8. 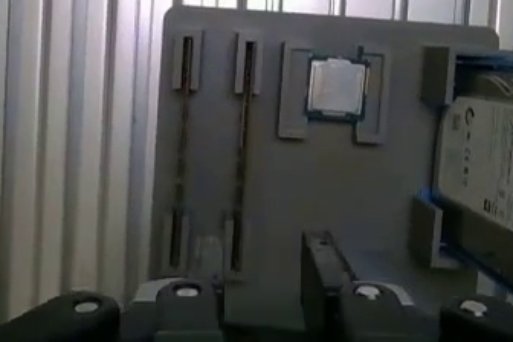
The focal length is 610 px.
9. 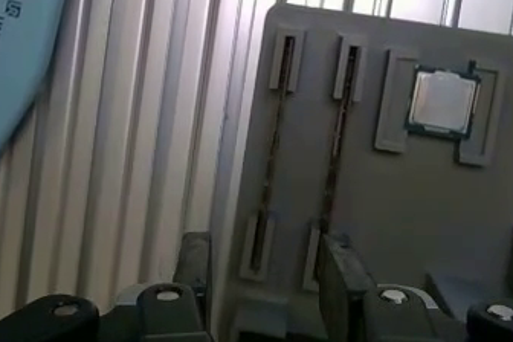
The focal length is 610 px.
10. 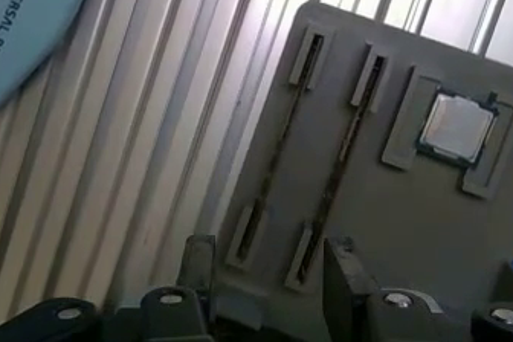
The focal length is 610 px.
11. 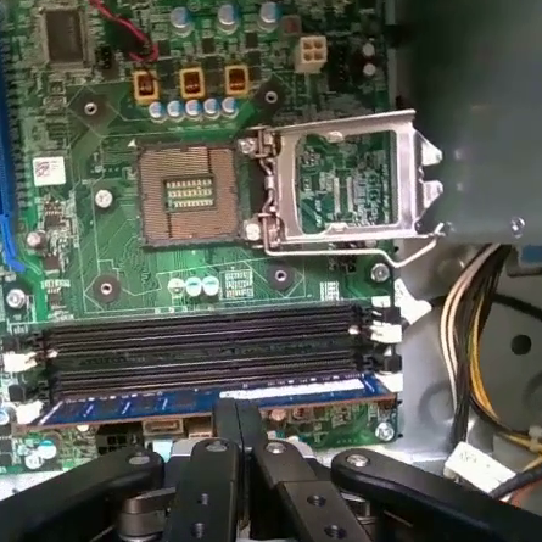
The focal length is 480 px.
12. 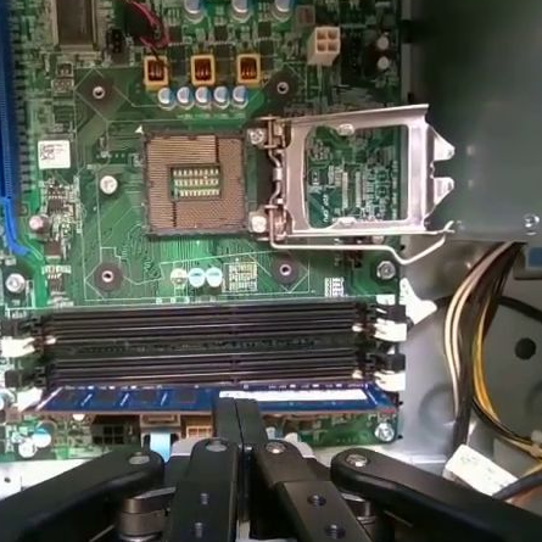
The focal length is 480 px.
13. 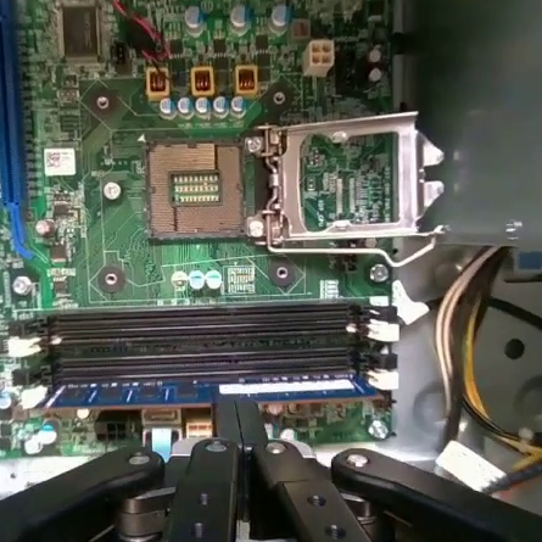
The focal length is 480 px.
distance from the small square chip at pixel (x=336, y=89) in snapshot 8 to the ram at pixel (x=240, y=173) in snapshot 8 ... 7.6 centimeters.
